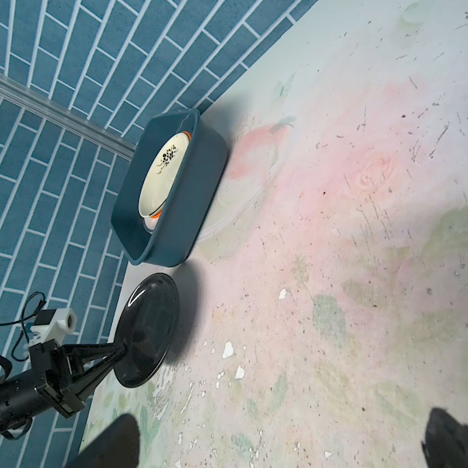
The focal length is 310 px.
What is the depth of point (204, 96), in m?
0.670
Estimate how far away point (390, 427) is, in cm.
20.5
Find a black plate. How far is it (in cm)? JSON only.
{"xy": [149, 315], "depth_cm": 46.6}
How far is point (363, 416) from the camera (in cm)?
22.1
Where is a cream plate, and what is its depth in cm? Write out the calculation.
Position in the image: (167, 161)
Edges: (143, 217), (179, 132)
Size in pixels = √((179 − 143)² + (217 − 132)²) = 92 px
Actual size ≈ 15.5 cm
Depth = focal length × actual size / size in pixels = 310 × 15.5 / 92 = 52.2 cm
